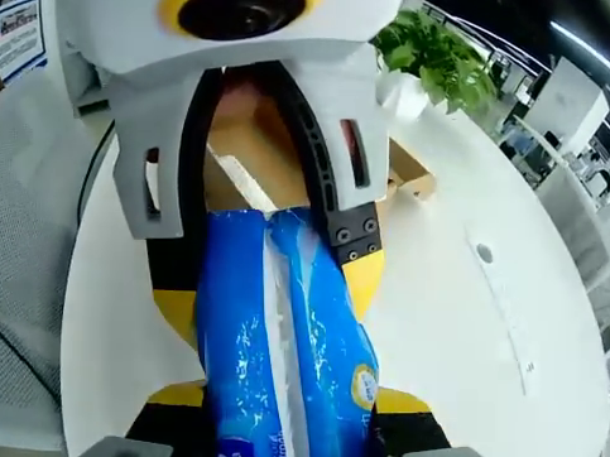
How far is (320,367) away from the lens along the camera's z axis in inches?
3.01

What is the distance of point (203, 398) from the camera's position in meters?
0.074

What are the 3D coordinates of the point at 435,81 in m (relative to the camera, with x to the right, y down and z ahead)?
(0.293, -0.339, 0.484)

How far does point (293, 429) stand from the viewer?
0.065m

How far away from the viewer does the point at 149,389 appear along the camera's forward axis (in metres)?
0.168

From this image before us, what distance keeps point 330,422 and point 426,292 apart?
0.276 metres

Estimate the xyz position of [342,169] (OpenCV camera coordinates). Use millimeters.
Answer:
(14, -21, 94)

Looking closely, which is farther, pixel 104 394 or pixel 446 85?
pixel 446 85

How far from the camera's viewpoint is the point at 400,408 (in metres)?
0.074

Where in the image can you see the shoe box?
(250, 171)

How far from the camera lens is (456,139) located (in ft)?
2.218

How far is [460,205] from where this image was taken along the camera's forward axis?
0.447 metres

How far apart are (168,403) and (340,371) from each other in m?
0.060

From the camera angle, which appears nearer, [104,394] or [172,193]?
[172,193]

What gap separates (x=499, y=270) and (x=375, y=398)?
1.397ft

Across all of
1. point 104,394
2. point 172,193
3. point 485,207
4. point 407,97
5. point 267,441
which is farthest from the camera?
point 407,97

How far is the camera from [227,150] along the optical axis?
0.373 meters

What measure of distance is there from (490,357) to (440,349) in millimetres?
99
